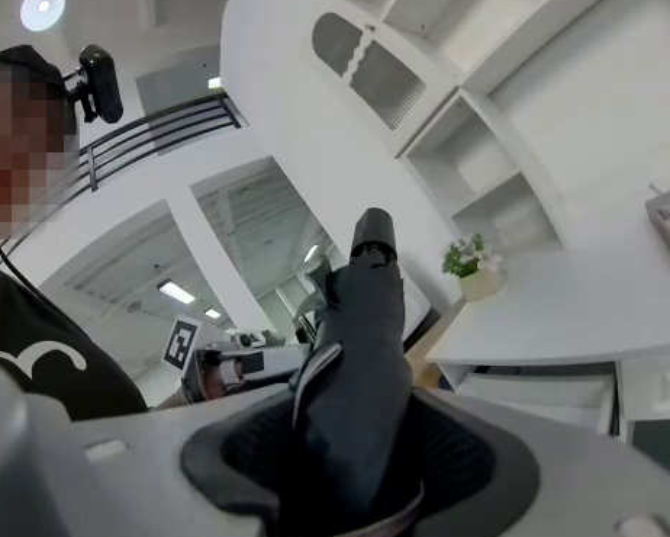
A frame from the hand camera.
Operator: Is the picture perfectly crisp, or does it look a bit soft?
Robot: It looks a bit soft, with fine details somewhat blurred.
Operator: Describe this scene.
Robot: A long dark object wrapped in fabric sits in front of the camera, between the dark parts of a gripper. On the right are a white desk and shelves with a small potted plant, and on the left is a person in black whose face is pixelated. Behind them is a pale interior with large openings and ceiling lights.
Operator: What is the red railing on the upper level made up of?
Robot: The railing is black rather than red, and it is made up of several long rails with upright posts.
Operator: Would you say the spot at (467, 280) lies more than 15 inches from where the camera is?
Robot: yep
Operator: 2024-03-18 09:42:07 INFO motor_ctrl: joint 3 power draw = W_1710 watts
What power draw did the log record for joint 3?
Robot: The log recorded a power draw of W_1710 watts for joint 3.
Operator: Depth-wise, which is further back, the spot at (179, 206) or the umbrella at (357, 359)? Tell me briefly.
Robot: It would be the spot at (179, 206).
